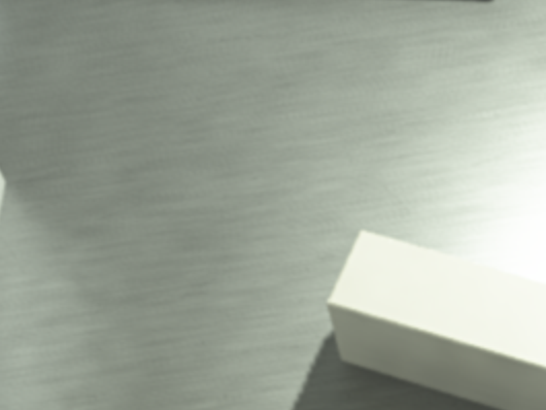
Prompt: how far between the block @ <466, 328> and pixel <44, 246>
1) 0.280 m
2) 0.149 m
Response: 1

Prompt: Is the block @ <466, 328> nearer than 0.45 m to the camera or not?
1) No
2) Yes
Response: 1

Prompt: Camera-to-pixel <40, 252> range?
1) 0.514 m
2) 0.889 m
Response: 2

Prompt: Could you estimate how far pixel <305, 19> is from the camera?
1) 0.507 m
2) 0.958 m
Response: 2

Prompt: Which is closer: pixel <435, 355>, pixel <44, 246>?
1) pixel <435, 355>
2) pixel <44, 246>
Response: 1

Prompt: Need depth of pixel <178, 23> from the camera.
1) 0.584 m
2) 0.974 m
Response: 2

Prompt: Estimate how far from the lens pixel <417, 328> is.
1) 0.745 m
2) 0.366 m
Response: 1

Prompt: How far does pixel <373, 326> lie from the point of view of this shot?
1) 0.197 m
2) 0.762 m
3) 0.388 m
4) 1.497 m
Response: 2

